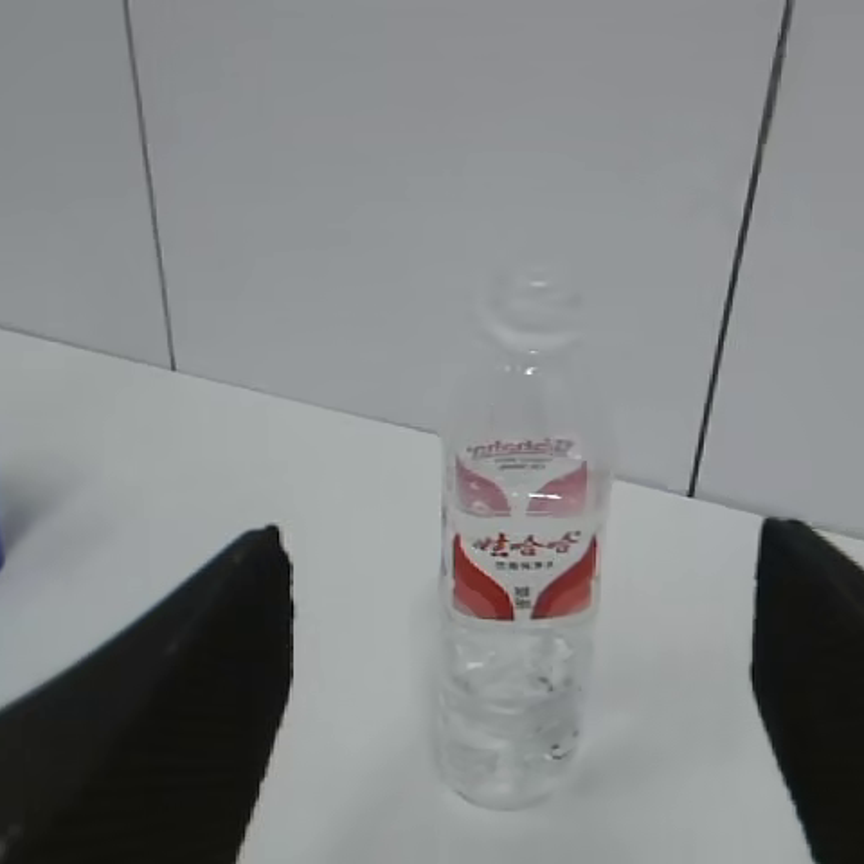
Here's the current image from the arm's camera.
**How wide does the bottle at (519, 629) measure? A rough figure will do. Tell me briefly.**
Width-wise, the bottle at (519, 629) comes in at 6 centimeters.

